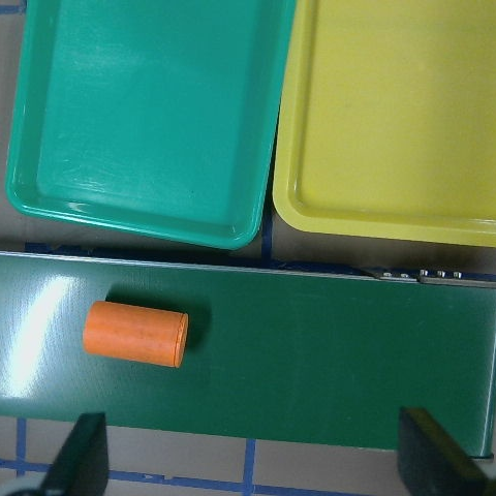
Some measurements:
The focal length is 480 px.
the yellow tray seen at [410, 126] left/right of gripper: right
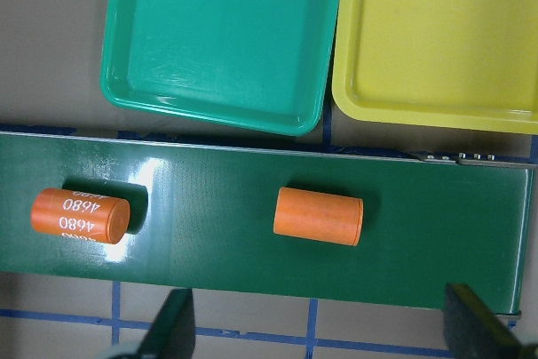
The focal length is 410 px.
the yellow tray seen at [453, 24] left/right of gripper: right
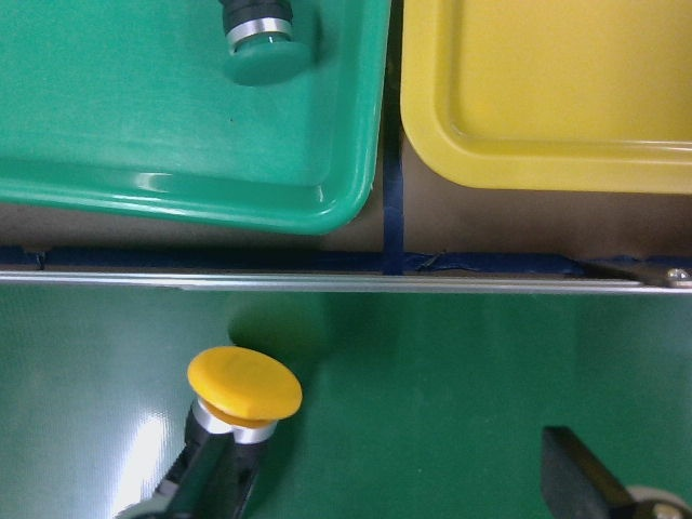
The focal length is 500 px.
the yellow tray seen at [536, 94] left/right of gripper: right
